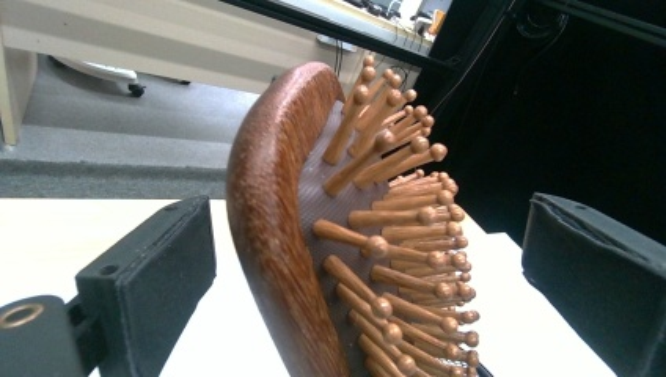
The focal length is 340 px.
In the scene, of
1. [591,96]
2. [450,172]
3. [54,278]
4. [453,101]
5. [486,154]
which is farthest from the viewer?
[450,172]

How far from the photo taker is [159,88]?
1704 mm

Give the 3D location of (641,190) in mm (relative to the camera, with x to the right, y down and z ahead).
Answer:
(871, 6, 956)

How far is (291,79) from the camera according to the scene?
0.071 metres

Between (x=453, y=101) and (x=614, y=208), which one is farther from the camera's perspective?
(x=453, y=101)

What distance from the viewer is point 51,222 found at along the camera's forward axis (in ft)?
0.871

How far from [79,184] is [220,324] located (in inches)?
43.26

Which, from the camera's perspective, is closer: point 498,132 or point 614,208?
point 614,208

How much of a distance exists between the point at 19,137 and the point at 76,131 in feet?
0.520

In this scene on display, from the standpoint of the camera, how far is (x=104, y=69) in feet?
4.799

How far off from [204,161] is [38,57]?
927 millimetres

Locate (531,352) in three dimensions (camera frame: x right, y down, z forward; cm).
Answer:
(19.7, 16.4, 33.7)

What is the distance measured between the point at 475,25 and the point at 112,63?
1219 mm

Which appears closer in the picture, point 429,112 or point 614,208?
point 614,208

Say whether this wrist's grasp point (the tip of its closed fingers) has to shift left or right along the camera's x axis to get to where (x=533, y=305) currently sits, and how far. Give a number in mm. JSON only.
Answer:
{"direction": "right", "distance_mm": 228}

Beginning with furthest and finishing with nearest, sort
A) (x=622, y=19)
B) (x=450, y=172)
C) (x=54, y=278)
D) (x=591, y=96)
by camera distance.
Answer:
1. (x=450, y=172)
2. (x=591, y=96)
3. (x=622, y=19)
4. (x=54, y=278)

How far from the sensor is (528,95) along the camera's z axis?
4.055 ft

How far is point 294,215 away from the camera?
0.047m

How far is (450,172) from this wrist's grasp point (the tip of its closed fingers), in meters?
1.504

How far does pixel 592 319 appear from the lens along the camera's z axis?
7.3 centimetres

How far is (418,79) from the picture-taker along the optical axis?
1.280 metres

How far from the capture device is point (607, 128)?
1.026 metres

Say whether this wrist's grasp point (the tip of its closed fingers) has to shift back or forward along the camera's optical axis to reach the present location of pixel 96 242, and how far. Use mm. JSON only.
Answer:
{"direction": "forward", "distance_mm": 150}

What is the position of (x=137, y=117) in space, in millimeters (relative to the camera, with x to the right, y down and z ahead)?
(-839, -306, 1449)

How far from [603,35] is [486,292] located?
1.077 meters

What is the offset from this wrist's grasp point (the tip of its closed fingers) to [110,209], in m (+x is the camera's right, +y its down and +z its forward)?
(-0.206, 0.011, 0.184)

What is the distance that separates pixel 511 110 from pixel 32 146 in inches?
66.14
